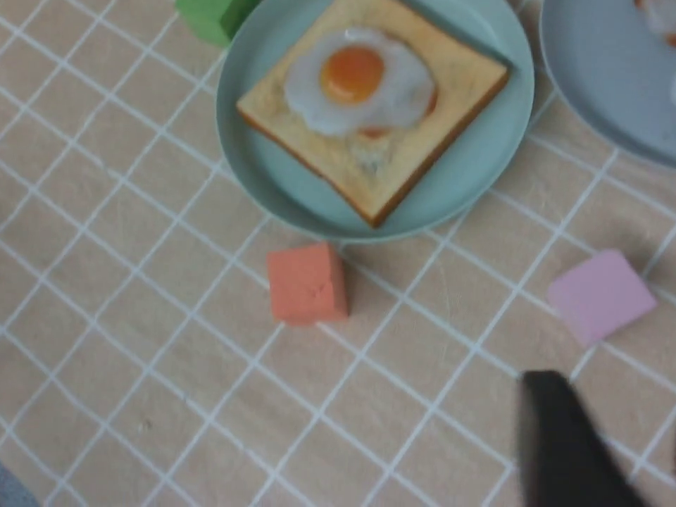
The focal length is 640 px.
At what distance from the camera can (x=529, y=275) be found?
1.125 feet

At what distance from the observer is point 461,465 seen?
0.325 metres

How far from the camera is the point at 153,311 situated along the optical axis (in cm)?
38.5

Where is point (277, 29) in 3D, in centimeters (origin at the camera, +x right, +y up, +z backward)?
(-3.8, 14.3, -41.3)

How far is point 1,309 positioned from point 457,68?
313mm

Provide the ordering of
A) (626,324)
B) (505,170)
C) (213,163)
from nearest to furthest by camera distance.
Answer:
(626,324), (505,170), (213,163)

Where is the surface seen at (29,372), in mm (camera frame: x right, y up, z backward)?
(-183, -71, -391)

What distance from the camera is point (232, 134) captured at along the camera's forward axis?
1.290 ft

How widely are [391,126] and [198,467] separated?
218 millimetres

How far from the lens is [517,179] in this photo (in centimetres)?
35.9

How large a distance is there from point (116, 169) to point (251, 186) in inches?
3.98

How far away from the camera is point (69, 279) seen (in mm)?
403

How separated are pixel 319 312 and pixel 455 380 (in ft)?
0.266

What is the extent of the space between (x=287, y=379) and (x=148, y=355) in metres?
0.086

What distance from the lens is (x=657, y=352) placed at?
319mm

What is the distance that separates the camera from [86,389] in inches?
14.97

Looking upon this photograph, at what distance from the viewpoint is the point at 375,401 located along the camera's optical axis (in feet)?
1.125

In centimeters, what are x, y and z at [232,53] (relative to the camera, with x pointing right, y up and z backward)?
(-6.5, 12.3, -40.1)

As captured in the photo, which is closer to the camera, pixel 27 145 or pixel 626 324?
pixel 626 324

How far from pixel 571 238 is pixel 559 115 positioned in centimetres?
7.4

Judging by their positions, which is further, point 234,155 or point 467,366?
point 234,155

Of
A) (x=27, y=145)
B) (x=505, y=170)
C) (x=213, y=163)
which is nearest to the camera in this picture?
(x=505, y=170)

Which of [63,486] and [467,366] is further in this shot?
[63,486]
